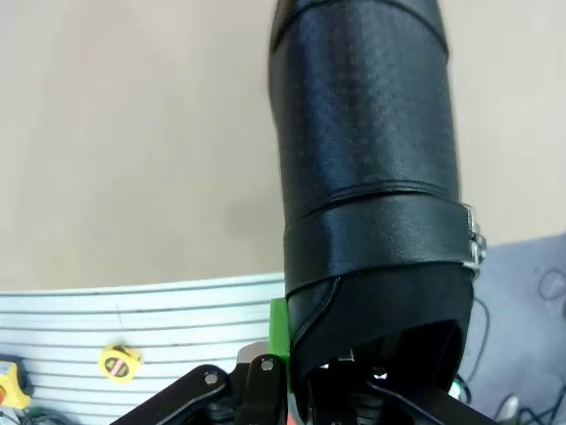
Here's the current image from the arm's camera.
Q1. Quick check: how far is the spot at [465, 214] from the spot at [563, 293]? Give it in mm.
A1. Around 2111 mm

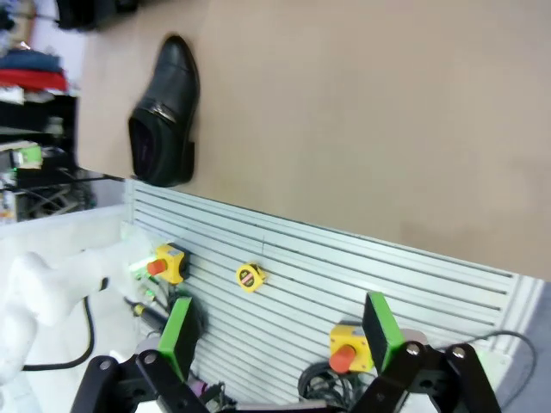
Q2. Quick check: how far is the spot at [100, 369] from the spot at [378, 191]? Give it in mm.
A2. Around 346 mm

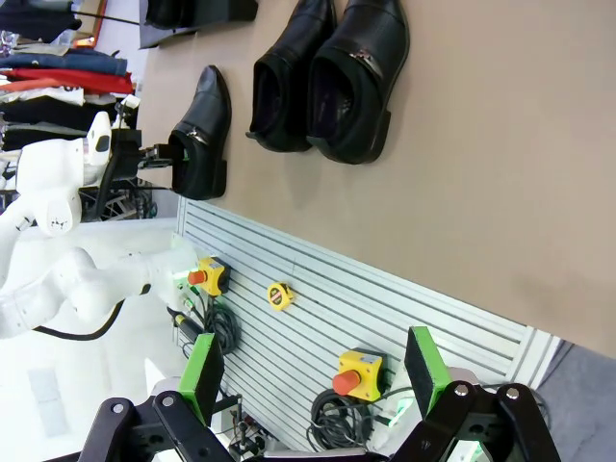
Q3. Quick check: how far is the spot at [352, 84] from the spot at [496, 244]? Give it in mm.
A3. Around 241 mm

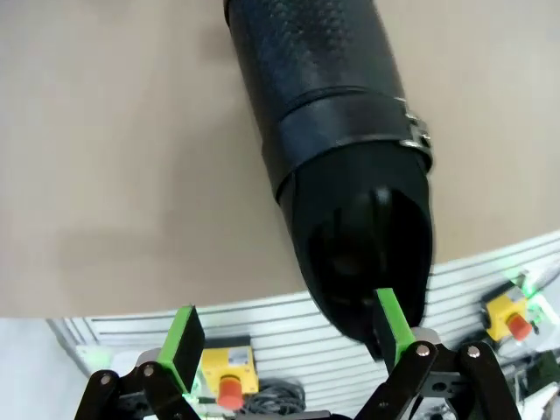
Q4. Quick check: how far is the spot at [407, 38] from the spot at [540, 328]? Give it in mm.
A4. Around 646 mm

